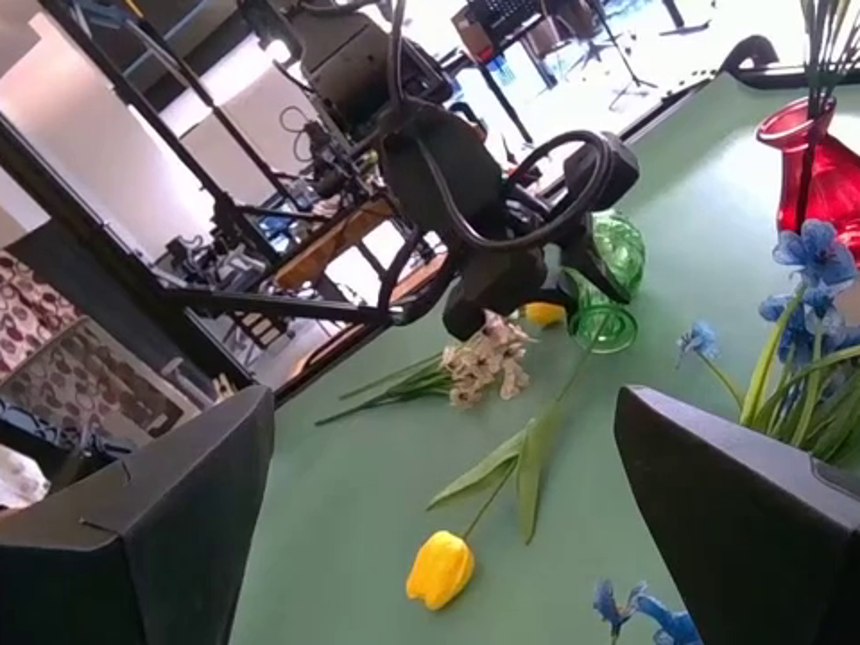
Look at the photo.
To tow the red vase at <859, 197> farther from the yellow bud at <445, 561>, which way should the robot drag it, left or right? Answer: right
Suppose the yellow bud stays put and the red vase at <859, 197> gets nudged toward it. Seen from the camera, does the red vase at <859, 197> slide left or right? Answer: left
